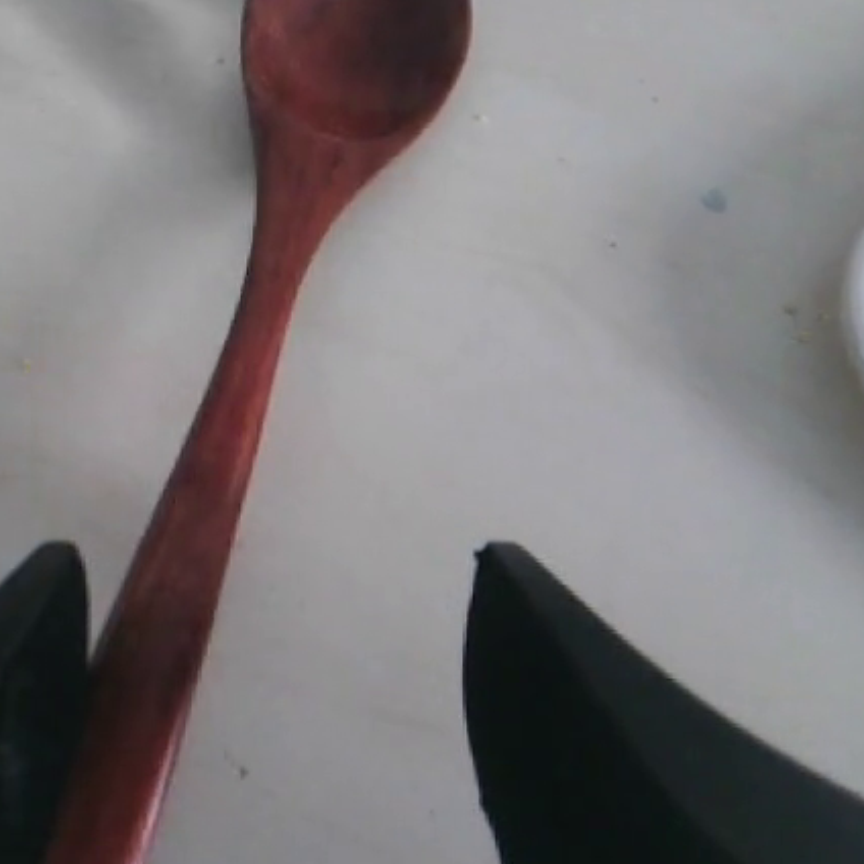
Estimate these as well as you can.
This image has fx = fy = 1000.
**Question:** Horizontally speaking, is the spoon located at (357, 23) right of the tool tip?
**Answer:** Yes

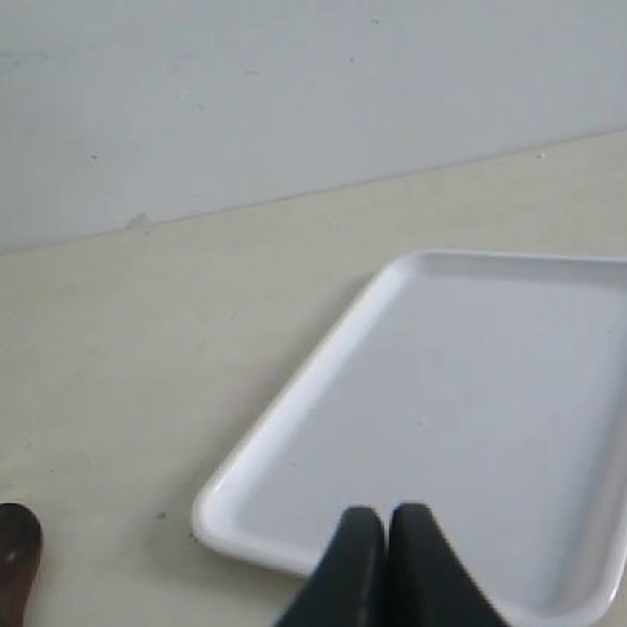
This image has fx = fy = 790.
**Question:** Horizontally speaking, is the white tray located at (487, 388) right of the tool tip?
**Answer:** Yes

